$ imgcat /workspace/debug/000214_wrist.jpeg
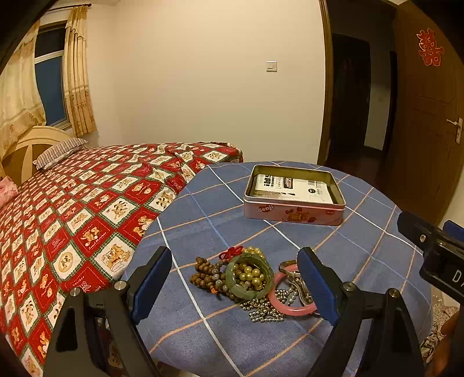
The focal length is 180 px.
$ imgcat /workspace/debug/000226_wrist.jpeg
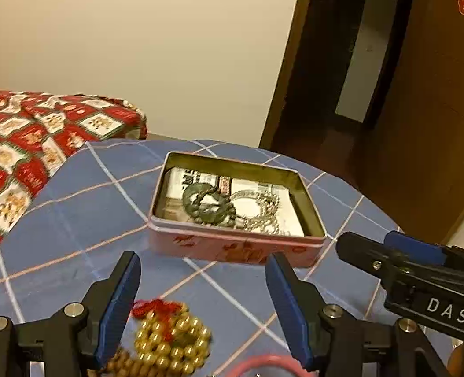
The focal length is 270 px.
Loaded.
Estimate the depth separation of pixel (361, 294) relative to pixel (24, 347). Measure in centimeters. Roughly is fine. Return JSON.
{"value_cm": 23}
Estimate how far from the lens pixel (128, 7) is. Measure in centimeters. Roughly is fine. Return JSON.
{"value_cm": 113}
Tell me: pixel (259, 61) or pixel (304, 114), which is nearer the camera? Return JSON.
{"value": "pixel (259, 61)"}
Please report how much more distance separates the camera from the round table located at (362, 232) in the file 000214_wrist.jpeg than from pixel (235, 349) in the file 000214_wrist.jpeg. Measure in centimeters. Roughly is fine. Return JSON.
{"value_cm": 14}
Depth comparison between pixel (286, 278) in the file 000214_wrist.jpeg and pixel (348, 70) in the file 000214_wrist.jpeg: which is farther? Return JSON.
{"value": "pixel (348, 70) in the file 000214_wrist.jpeg"}
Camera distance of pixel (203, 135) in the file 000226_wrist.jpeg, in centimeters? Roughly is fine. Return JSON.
{"value_cm": 158}
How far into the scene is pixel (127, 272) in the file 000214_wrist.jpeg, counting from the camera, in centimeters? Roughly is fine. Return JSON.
{"value_cm": 23}
